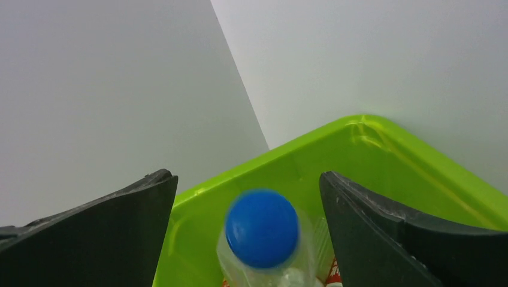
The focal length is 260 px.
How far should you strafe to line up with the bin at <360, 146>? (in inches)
5.3 inches to the right
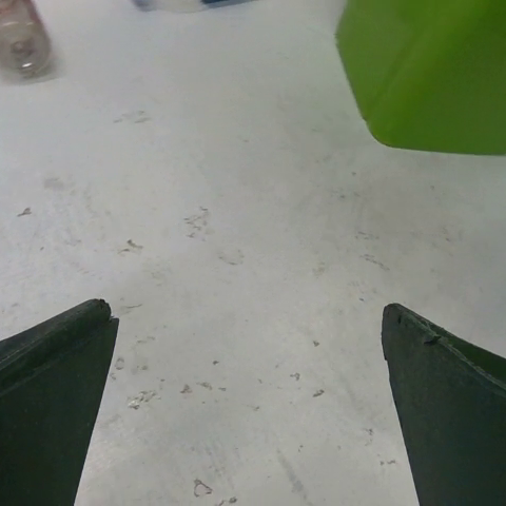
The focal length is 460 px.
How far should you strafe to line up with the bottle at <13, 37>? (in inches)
9.2 inches to the left
